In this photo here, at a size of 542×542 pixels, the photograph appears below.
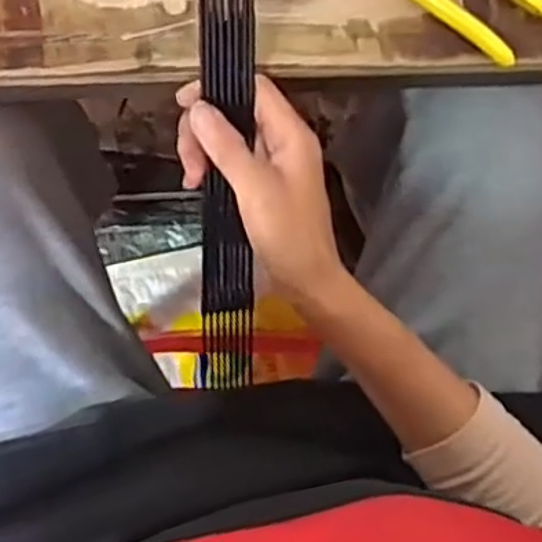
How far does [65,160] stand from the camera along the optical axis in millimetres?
597

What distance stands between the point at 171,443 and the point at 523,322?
0.25 metres

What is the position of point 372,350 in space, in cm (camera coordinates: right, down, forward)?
(5.7, 4.4, 45.0)

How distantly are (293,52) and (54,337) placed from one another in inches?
9.07

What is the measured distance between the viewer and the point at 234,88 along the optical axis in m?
0.42

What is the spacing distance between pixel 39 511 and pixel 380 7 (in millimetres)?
374

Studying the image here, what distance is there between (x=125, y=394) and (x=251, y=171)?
0.20 m

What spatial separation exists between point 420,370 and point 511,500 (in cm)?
9.4

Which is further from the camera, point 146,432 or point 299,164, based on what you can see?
point 146,432

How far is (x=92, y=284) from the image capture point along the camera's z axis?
0.54 metres

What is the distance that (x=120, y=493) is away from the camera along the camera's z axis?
531 millimetres

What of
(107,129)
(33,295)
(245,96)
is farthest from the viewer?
(107,129)

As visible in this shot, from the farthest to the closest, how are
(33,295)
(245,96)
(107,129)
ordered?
(107,129), (33,295), (245,96)

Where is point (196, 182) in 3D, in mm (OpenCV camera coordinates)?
(-43, -52, 458)

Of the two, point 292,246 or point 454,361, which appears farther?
point 454,361

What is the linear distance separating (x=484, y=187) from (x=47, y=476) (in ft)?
1.10

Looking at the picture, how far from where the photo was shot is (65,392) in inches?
20.25

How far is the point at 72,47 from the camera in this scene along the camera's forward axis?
1.409ft

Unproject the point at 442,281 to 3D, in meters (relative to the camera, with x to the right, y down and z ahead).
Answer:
(0.114, 0.007, 0.524)

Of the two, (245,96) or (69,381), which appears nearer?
(245,96)

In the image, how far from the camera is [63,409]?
0.52 m

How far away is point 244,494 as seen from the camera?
538 millimetres

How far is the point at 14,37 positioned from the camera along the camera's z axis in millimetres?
428
